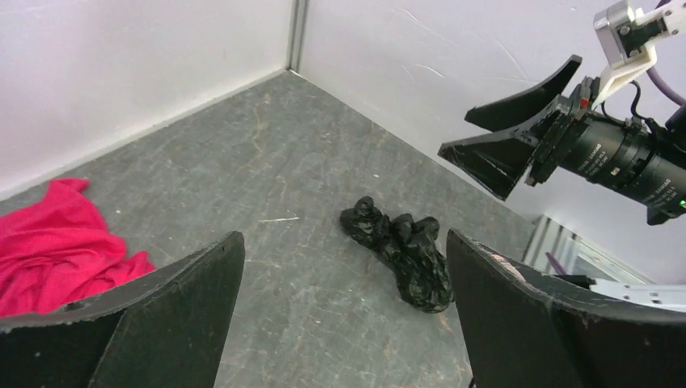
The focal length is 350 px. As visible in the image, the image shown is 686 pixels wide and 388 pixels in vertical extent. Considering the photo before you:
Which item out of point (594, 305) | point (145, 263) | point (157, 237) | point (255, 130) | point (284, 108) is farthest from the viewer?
point (284, 108)

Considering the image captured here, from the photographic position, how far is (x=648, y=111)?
0.558m

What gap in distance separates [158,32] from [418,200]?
1.857ft

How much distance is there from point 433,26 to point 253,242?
0.536m

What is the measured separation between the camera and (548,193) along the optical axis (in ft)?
2.422

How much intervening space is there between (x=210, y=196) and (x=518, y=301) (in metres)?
0.589

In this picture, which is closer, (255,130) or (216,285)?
(216,285)

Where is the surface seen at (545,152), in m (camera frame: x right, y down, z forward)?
(0.160, -0.035, 0.282)

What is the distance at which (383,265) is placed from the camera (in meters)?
0.594

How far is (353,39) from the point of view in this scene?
2.648 ft

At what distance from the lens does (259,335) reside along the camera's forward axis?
0.478 meters

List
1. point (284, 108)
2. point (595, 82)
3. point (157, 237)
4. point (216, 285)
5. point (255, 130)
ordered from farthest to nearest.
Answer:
point (284, 108)
point (255, 130)
point (157, 237)
point (595, 82)
point (216, 285)

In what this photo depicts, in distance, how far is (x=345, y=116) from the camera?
836 mm

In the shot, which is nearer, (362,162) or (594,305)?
(594,305)

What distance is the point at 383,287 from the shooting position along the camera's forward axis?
0.568m

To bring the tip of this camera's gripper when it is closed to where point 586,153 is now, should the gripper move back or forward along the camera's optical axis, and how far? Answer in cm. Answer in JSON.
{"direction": "forward", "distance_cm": 14.4}

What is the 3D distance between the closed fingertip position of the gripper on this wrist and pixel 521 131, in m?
0.214

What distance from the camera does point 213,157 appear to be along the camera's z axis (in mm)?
662

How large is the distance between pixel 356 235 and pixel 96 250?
371 mm

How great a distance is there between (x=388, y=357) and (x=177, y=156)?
0.504 meters

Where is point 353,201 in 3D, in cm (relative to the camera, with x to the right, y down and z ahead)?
(0.9, 1.2, 67.0)

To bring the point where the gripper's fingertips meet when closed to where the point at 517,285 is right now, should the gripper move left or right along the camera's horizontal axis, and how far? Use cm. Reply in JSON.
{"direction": "right", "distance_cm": 4.4}

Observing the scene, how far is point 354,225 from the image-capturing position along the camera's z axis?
58.5 cm

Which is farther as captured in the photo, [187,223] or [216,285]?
[187,223]

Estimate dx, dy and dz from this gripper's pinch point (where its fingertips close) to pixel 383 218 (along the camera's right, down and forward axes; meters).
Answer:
(0.061, 0.021, 0.441)

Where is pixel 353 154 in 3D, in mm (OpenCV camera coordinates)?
(10, -87, 757)

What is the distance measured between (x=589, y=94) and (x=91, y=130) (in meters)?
0.713
